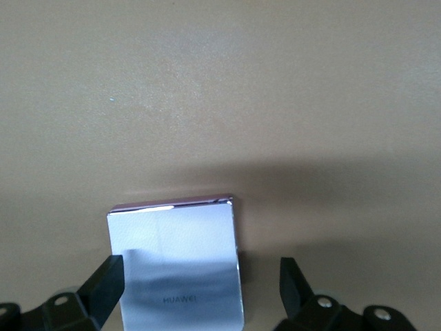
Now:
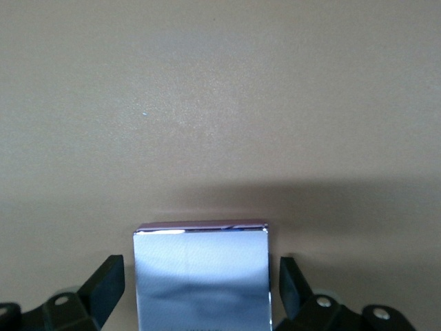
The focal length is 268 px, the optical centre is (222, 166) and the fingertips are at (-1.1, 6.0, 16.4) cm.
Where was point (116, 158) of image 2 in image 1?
[87, 143]
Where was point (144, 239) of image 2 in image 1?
[117, 218]
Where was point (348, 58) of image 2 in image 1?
[302, 38]
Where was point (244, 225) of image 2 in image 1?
[211, 199]
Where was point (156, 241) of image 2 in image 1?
[129, 220]
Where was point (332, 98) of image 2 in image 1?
[289, 78]
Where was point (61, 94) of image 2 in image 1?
[27, 82]
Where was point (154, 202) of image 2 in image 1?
[127, 184]
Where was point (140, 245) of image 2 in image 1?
[114, 224]
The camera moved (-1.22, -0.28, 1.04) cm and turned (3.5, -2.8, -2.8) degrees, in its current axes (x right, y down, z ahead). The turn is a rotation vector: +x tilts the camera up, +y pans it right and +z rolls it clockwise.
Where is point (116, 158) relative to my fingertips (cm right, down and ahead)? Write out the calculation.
Same point in image 1: (87, 143)
Lens distortion: small
Corrected for the turn = (87, 143) rotated by (-3.5, 2.8, 2.8) degrees = (104, 154)
Disparity in x = 104 - 116 = -12 px
Pixels from centre = 104 - 222 = -118 px
Depth = (focal length × move right - pixels from centre × move ahead) / disparity = (268 × (-1.22) - (-118) × 1.04) / (-12) = (-326.96 - (-122.72)) / (-12) = -204.24 / (-12) = 17.0 cm
Right of the camera = (x - centre x) × depth / focal length = (116 - 222) × 17.0 / 268 = -6.7 cm
Down from the camera = (y - centre y) × depth / focal length = (158 - 166) × 17.0 / 268 = -0.5 cm
Offset = (right, down, depth) - fingertips = (-6.7, -0.5, 17.0) - (-1.1, 6.0, 16.4) = (-5.6, -6.5, 0.6) cm
Between the fingers? no
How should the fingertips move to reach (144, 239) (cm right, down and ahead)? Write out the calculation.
Same point in image 1: (117, 218)
Lens distortion: small
Corrected for the turn = (117, 218) rotated by (-3.5, 2.8, 2.8) degrees = (128, 229)
Disparity in x = 128 - 144 = -16 px
Pixels from centre = 128 - 222 = -94 px
Depth = (focal length × move right - pixels from centre × move ahead) / disparity = (268 × (-1.22) - (-94) × 1.04) / (-16) = (-326.96 - (-97.76)) / (-16) = -229.2 / (-16) = 14.3 cm
Right of the camera = (x - centre x) × depth / focal length = (144 - 222) × 14.3 / 268 = -4.2 cm
Down from the camera = (y - centre y) × depth / focal length = (239 - 166) × 14.3 / 268 = 3.9 cm
Offset = (right, down, depth) - fingertips = (-4.2, 3.9, 14.3) - (-1.1, 6.0, 16.4) = (-3.1, -2.1, -2.1) cm
Between the fingers? no
